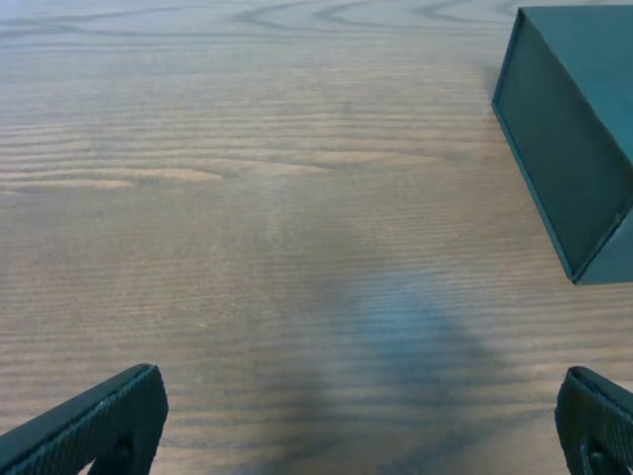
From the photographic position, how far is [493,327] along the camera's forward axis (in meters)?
0.225

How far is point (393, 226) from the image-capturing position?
0.274 m

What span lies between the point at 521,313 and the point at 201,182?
22.6cm

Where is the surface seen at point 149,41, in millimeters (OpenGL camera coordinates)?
(-165, 195, -442)

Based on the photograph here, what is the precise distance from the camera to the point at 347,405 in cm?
20.6

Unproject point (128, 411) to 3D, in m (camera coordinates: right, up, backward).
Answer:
(-0.037, -0.034, -0.087)

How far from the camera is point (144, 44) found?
44.0cm

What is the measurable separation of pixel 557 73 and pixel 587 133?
0.051 metres

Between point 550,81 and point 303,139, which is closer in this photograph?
point 550,81

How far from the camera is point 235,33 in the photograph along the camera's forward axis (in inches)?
17.55

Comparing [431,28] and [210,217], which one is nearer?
[210,217]

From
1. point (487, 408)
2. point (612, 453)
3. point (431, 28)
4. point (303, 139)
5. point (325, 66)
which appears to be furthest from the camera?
point (431, 28)

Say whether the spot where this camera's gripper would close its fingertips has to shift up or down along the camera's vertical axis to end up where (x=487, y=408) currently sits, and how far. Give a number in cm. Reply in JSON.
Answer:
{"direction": "down", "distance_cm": 4.9}

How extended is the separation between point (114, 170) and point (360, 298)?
20.5 cm

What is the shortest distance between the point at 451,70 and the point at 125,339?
0.342 meters

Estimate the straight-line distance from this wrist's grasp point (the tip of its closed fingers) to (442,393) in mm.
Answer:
131

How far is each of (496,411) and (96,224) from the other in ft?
0.859

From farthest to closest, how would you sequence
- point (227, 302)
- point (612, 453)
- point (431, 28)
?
point (431, 28)
point (227, 302)
point (612, 453)

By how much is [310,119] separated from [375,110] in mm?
54

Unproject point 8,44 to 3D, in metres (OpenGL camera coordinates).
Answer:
(-0.301, 0.190, -0.450)

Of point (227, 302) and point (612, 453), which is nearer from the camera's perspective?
point (612, 453)

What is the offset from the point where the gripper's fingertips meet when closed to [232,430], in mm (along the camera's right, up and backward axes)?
(-47, -56, -109)

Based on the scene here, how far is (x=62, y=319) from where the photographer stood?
9.75 inches

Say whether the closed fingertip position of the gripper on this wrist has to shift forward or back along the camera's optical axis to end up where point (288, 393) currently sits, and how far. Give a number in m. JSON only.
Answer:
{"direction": "forward", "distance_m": 0.118}

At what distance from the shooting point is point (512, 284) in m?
0.241

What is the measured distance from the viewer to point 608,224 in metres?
0.200

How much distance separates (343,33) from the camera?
1.438 ft
